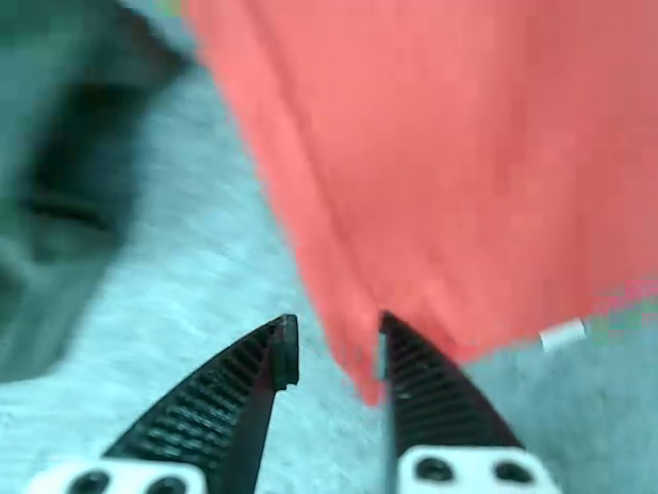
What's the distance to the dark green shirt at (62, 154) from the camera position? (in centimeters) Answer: About 14.9 cm from the camera.
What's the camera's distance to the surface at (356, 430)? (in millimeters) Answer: I'd say 171 mm.
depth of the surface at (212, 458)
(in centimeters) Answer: Maybe 7.8 cm.
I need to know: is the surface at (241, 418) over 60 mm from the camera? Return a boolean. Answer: True
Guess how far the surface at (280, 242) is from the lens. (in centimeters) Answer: 15.4 cm.
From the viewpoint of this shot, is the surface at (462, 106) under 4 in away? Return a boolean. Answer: False
